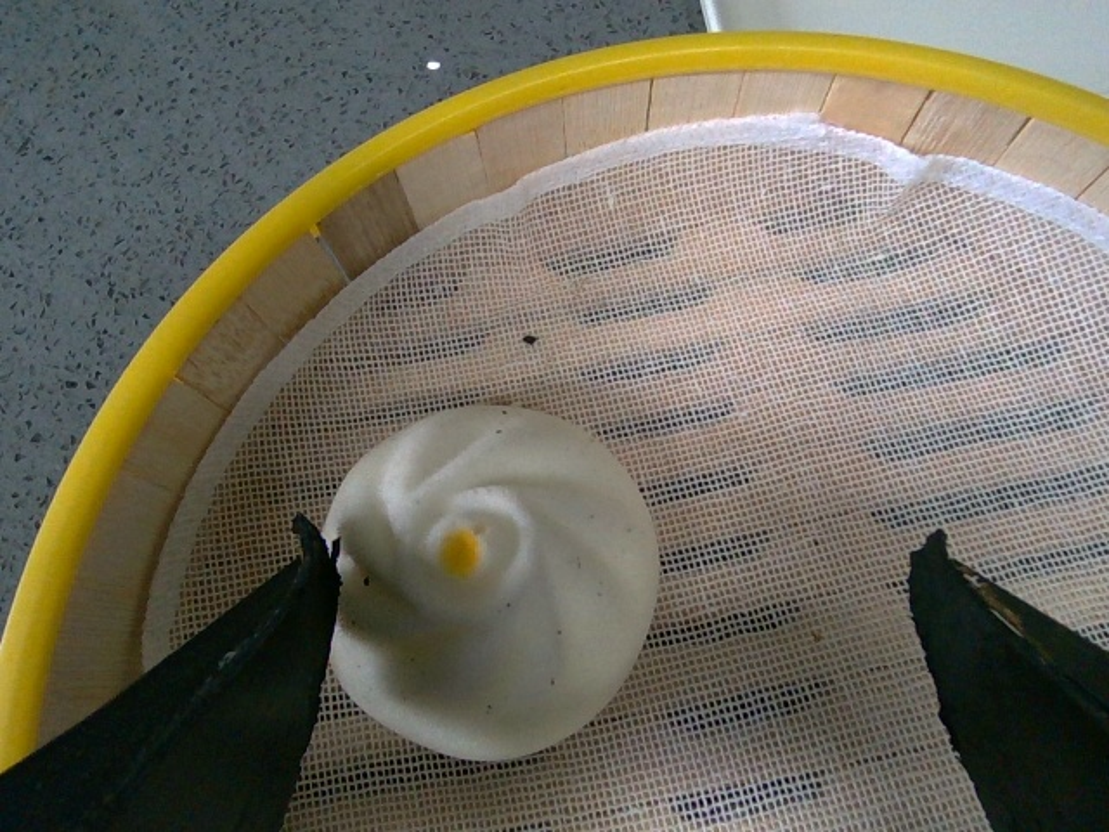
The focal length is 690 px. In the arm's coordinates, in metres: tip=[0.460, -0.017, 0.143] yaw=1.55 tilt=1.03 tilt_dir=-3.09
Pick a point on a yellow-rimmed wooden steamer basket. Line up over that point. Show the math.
Yellow-rimmed wooden steamer basket: at (71, 650)
Where the gripper would land: (614, 572)
Error right in the image ~ -0.079 m
Error up in the image ~ -0.012 m
Image right, in the arm's axes = (cos(yaw), sin(yaw)) = (cos(1.55), sin(1.55)) = (0.021, 1.000)
Image up, in the arm's axes = (-sin(yaw), cos(yaw)) = (-1.000, 0.021)
Move = error right * image right + error up * image up = -0.079 * (0.021, 1.000) + (-0.012) * (-1.000, 0.021) = (0.010, -0.079) m
New position = tip + move = (0.460, -0.017) + (0.010, -0.079) = (0.470, -0.096) m
Distance to move = sqrt(0.010**2 + (-0.079)**2) = 0.080 m
Already lined up (within 0.02 m)? 0.080 >= 0.02, so no
